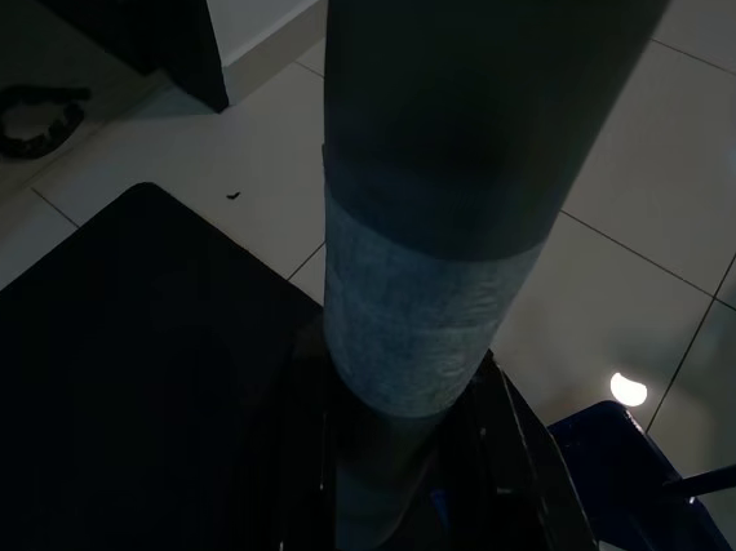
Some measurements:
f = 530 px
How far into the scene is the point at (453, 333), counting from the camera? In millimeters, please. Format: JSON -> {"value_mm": 59}
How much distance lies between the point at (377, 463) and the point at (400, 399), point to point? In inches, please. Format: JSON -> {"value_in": 0.7}
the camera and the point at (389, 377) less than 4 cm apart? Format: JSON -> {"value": false}
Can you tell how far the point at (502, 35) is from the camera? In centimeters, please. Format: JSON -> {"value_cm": 4.4}
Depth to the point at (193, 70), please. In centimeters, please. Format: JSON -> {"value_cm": 82.5}
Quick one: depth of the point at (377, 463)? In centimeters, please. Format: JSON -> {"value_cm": 7.8}
